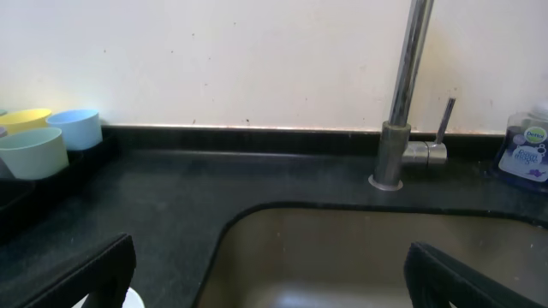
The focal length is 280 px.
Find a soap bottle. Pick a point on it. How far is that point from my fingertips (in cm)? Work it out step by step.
Where the fingertips would meet: at (273, 242), depth ≈ 9.9 cm
Soap bottle: at (523, 154), depth ≈ 40.2 cm
Ahead = object depth − fingertip depth = 40.2 − 9.9 = 30.3 cm
Right of the fingertips ≈ 36.2 cm
Down from the fingertips ≈ -3.4 cm
Straight-line distance = √(ahead² + right² + down²) = √(30.3² + 36.2² + (-3.4)²) = 47.3 cm
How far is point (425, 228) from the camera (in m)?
0.38
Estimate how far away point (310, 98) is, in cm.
46.6
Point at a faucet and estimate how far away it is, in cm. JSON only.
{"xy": [402, 111], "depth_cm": 36.3}
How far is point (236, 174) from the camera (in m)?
0.44
